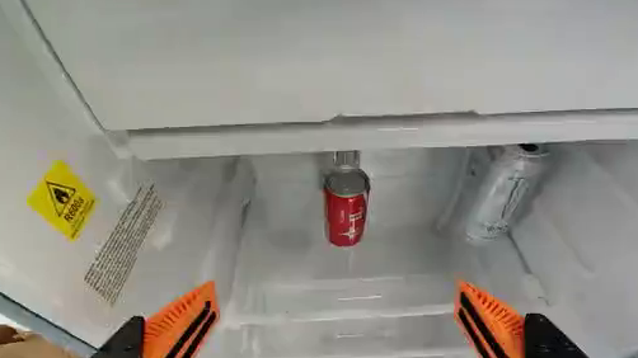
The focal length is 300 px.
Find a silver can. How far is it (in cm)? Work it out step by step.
Location: (512, 179)
Opposite edges: (482, 181), (525, 203)
Apparent size = sqrt((525 - 482)^2 + (203 - 181)^2) = 48 px
True size ≈ 5.7 cm
Distance from the camera = focal length * true size / apparent size = 300 * 5.7 / 48 = 35.6 cm
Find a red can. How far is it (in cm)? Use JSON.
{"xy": [345, 185], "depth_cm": 35.8}
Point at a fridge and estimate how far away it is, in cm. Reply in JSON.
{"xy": [153, 191], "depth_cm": 22.7}
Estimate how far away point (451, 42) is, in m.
0.140
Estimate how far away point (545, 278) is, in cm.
36.6
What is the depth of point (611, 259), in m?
0.278
